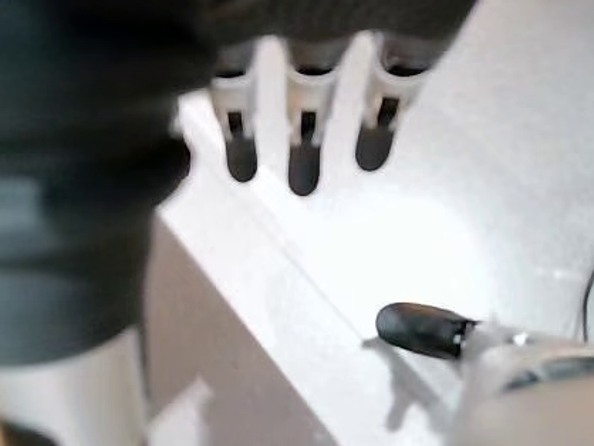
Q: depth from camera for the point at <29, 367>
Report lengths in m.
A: 0.064
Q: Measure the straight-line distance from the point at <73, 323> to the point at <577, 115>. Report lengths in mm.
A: 776
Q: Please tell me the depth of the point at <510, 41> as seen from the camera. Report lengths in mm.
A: 736
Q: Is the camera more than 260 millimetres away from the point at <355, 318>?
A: Yes
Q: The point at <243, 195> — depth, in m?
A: 0.686
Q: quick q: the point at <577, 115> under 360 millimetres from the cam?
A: No
